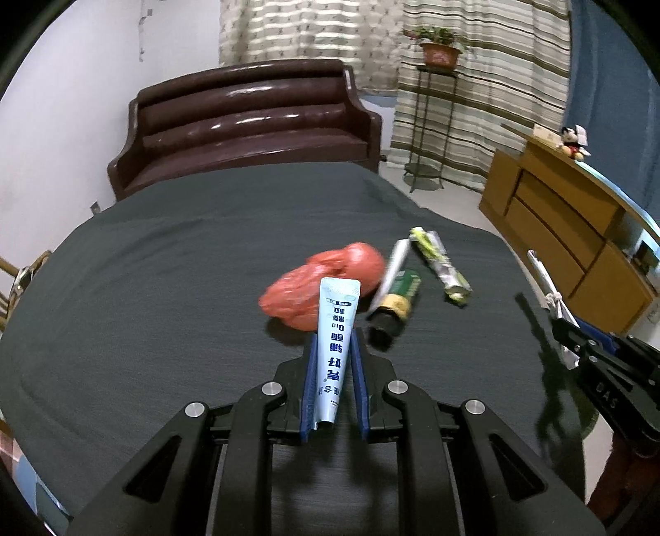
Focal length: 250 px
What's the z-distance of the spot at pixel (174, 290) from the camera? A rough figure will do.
0.2m

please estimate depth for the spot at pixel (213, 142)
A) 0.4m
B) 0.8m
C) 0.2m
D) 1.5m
D) 1.5m

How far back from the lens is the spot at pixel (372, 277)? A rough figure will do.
0.2m

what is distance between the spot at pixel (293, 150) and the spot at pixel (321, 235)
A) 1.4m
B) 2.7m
A) 1.4m

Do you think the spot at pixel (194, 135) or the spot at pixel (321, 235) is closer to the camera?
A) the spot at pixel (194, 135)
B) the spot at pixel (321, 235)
B) the spot at pixel (321, 235)

